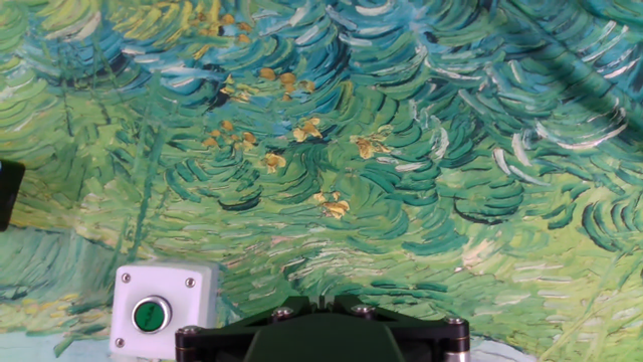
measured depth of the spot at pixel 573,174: 46.4 centimetres.
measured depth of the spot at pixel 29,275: 44.5 centimetres.
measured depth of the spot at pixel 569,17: 47.3 centimetres.
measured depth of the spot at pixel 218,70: 46.1 centimetres.
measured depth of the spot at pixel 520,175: 46.3 centimetres.
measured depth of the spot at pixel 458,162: 46.3 centimetres.
